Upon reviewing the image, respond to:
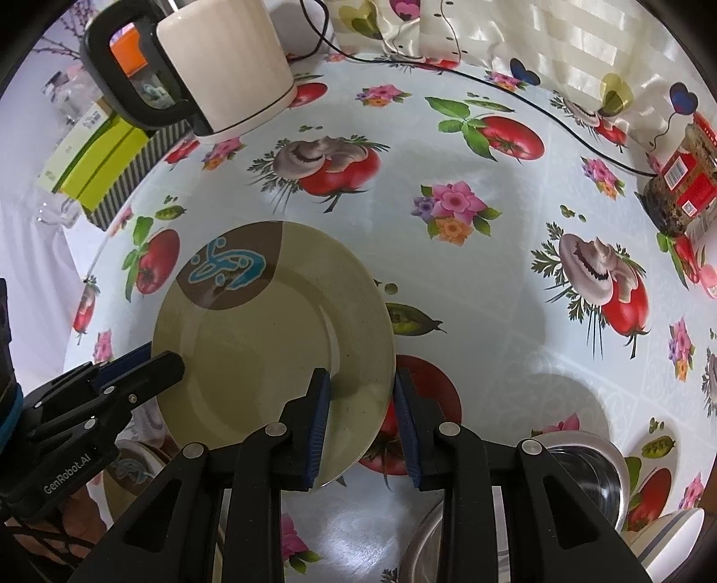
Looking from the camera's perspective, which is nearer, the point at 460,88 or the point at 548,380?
the point at 548,380

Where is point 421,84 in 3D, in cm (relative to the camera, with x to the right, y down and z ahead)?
(7.1, -24.8, 23.2)

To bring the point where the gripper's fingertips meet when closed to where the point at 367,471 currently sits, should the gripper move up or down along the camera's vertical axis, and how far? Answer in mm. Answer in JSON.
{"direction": "down", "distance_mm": 54}

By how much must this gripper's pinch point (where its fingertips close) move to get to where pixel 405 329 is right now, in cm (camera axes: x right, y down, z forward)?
(2.6, -2.3, 2.3)

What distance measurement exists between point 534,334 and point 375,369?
9.9cm

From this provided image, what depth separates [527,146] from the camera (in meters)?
0.183

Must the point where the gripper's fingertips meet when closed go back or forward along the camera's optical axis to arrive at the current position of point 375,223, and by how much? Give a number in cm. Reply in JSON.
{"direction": "forward", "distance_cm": 4.8}

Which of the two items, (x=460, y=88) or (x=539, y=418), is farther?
(x=460, y=88)

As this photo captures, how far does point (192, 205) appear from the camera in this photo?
8.67 inches

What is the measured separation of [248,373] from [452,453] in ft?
0.362

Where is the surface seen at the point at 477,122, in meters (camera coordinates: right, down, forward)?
(0.113, -0.172, 0.200)

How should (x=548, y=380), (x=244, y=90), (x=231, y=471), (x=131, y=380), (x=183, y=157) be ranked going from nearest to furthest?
(x=231, y=471) < (x=131, y=380) < (x=548, y=380) < (x=244, y=90) < (x=183, y=157)

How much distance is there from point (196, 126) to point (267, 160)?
11.9 cm

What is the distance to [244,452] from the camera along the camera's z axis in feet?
0.213

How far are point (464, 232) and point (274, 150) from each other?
0.186 meters

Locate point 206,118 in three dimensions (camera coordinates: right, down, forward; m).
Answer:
(-0.164, -0.202, 0.214)

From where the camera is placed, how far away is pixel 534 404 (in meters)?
0.126

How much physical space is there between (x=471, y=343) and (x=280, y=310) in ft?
0.346

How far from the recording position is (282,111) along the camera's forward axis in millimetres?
249

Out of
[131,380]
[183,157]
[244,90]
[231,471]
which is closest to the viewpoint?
[231,471]

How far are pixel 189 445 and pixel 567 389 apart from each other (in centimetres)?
18.6

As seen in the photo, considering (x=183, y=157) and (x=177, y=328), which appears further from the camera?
(x=183, y=157)

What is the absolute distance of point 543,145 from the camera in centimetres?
18.2

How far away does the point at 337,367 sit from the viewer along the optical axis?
127 millimetres

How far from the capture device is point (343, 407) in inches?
4.73

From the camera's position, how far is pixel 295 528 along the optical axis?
0.407ft

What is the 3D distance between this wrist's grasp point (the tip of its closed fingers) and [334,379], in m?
0.012
